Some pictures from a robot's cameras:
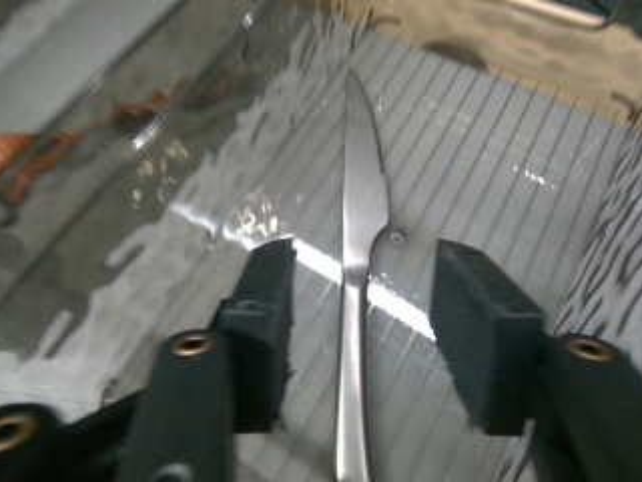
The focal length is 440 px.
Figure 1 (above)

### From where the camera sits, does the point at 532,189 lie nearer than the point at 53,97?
Yes.

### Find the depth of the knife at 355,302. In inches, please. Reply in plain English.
7.2 in or so.

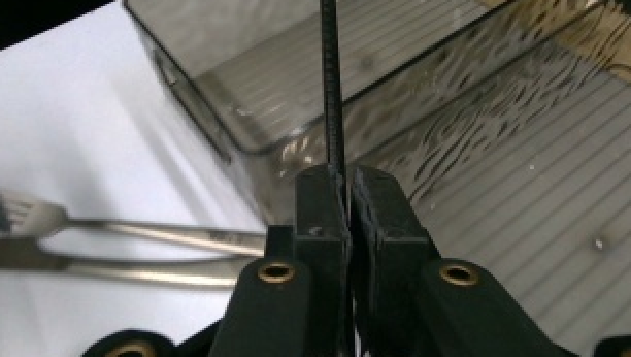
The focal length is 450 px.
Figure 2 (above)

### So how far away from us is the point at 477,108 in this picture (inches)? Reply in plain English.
8.5 in from the camera.

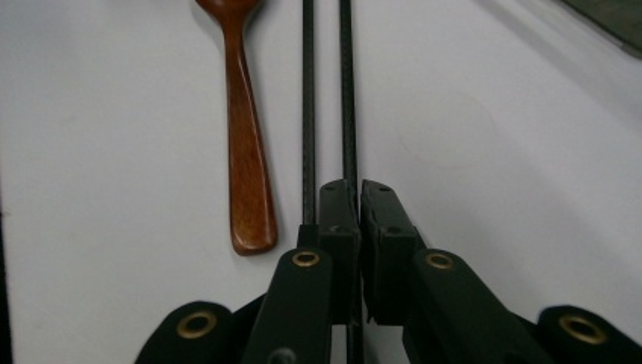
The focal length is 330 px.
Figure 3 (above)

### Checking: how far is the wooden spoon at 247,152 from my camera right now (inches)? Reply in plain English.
The wooden spoon at 247,152 sits about 4.9 in away.

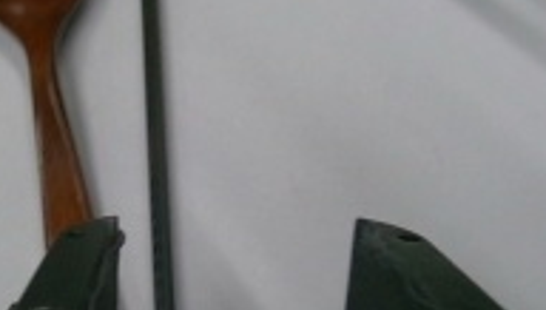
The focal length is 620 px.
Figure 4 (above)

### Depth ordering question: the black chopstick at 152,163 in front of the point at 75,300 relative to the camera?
No.

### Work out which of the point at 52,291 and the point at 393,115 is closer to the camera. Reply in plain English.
The point at 52,291 is closer to the camera.

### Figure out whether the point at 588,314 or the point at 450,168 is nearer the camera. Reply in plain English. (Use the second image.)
The closer one is the point at 588,314.

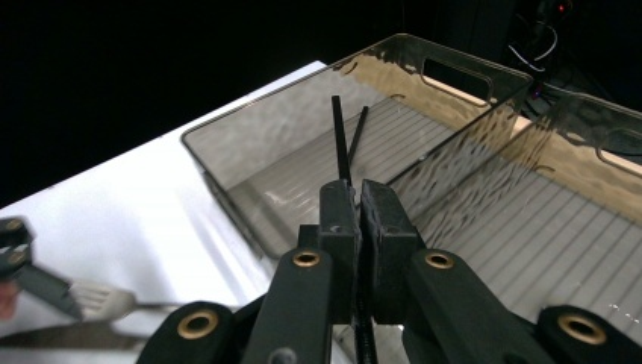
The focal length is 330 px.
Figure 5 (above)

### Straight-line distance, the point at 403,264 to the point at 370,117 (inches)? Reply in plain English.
They're about 12.7 in apart.

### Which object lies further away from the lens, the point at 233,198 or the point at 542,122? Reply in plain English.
The point at 233,198 is farther.

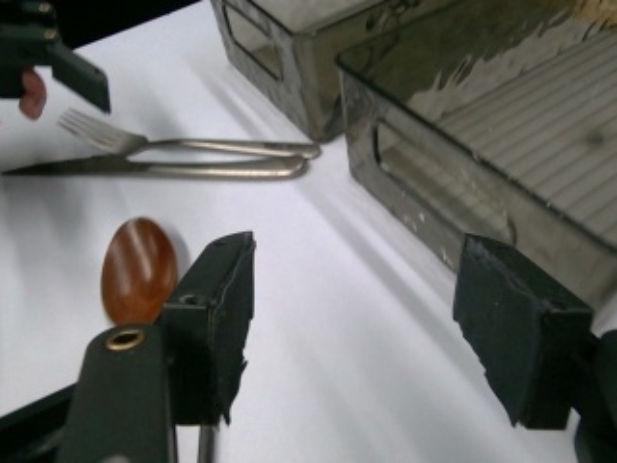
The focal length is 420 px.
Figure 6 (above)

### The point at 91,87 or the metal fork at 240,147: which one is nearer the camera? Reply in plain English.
The point at 91,87 is the nearer one.

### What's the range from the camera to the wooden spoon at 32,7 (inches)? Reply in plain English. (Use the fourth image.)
Maybe 7.7 in.

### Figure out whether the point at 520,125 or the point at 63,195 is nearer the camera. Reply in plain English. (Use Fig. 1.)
The point at 63,195, I think.

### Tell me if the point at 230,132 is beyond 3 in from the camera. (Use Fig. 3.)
Yes.

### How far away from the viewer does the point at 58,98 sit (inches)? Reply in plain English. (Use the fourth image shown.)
7.1 in.

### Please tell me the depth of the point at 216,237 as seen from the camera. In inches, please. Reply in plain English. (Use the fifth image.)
Roughly 11.4 in from the viewpoint.

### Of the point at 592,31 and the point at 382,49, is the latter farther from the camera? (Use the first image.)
Yes.

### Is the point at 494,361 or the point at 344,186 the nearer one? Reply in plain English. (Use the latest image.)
The point at 494,361, I think.

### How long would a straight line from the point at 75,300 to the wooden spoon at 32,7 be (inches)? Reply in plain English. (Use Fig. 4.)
Around 5.9 in, point to point.

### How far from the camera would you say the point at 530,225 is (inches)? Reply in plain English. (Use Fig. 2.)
The camera is 9.4 in from the point at 530,225.

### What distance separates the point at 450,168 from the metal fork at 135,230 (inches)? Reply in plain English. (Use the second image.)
approx 7.1 in

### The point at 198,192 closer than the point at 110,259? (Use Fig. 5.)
No.

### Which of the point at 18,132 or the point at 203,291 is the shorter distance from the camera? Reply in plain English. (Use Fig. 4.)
The point at 203,291 is nearer the lens.

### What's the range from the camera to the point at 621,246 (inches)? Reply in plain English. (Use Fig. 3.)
4.1 in, roughly.

